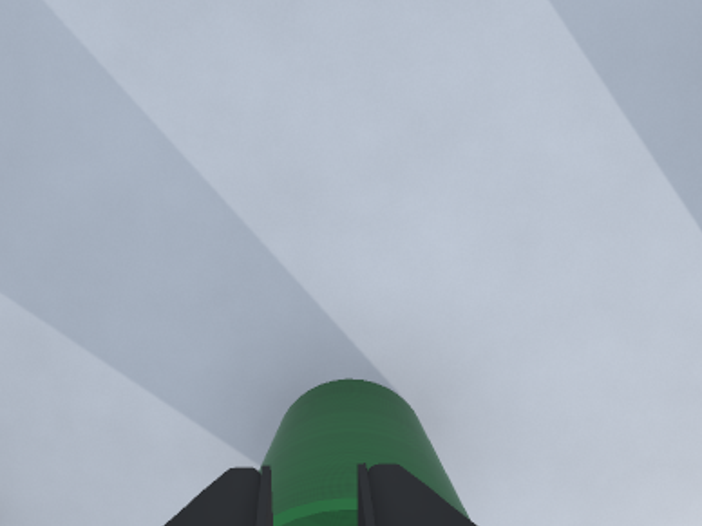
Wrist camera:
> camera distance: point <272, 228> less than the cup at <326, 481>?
no
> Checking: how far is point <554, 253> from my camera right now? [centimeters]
23.9
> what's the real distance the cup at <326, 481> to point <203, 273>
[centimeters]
9.4
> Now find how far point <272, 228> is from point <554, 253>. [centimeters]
9.2
